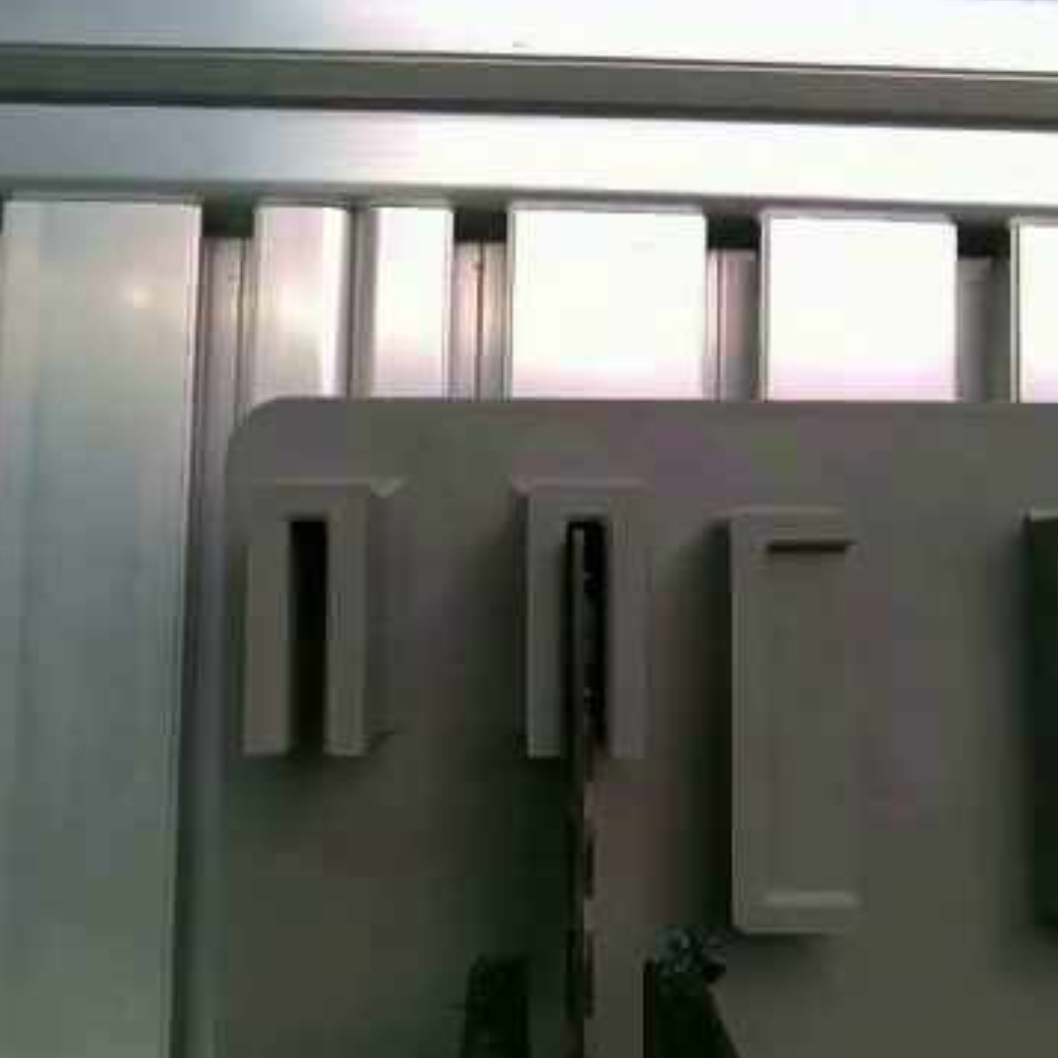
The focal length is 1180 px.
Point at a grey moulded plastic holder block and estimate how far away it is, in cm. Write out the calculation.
Pixel: (312, 564)
Edges: (312, 749), (316, 485)
Apparent size = sqrt((316 - 312)^2 + (749 - 485)^2) = 264 px
Real size: about 3.6 cm
Depth = focal length * real size / apparent size = 1180 * 3.6 / 264 = 16.1 cm
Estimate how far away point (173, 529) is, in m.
0.181
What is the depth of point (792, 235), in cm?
18.5
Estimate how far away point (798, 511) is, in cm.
16.6
